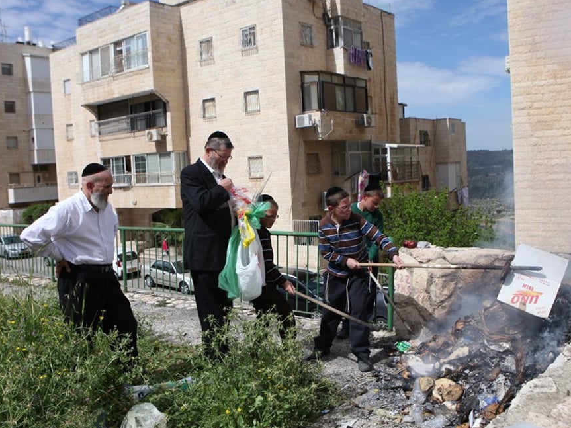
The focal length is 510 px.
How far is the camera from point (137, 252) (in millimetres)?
8266

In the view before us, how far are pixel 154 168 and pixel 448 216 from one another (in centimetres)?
1403

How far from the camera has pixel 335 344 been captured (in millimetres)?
5116

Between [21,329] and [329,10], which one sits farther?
[329,10]

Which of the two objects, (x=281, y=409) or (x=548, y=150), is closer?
(x=281, y=409)

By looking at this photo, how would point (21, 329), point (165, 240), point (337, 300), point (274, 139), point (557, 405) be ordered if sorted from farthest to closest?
1. point (274, 139)
2. point (165, 240)
3. point (337, 300)
4. point (21, 329)
5. point (557, 405)

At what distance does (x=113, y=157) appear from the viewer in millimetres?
27146

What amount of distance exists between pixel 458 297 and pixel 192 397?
2.83 meters

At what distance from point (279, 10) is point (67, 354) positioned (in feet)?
63.6

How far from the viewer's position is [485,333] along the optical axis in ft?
14.6

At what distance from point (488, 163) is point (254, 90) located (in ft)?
33.4

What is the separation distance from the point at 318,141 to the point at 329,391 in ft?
62.6

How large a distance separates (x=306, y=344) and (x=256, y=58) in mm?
18213

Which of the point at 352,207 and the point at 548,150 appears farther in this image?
the point at 548,150

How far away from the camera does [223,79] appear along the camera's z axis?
74.5 feet

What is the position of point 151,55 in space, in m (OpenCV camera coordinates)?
(-6.21, -7.35, 23.25)

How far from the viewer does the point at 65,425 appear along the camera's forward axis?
288 cm

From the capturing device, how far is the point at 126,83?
2472 centimetres

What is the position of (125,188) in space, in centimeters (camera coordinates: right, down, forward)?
(-829, -134, 2610)

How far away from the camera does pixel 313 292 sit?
20.0ft

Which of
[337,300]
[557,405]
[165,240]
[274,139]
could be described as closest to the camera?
[557,405]

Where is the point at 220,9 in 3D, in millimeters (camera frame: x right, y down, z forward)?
(-2898, -9132, 22376)

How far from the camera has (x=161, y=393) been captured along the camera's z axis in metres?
3.66
